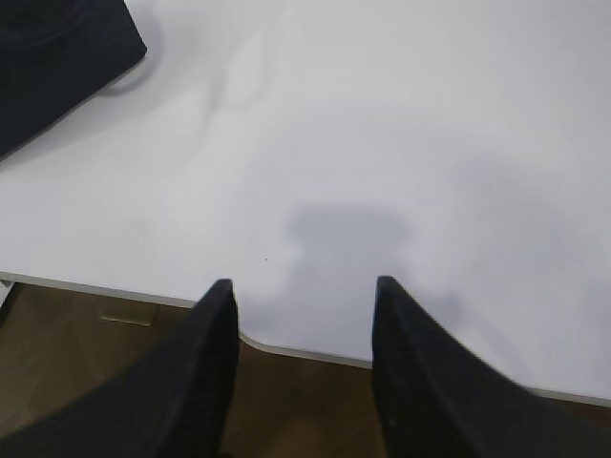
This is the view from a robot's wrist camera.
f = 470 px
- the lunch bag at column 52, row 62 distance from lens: 0.378 meters
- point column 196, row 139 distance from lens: 0.441 meters
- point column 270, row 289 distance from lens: 0.360 meters
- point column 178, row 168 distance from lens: 0.422 meters
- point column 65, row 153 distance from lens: 0.427 meters
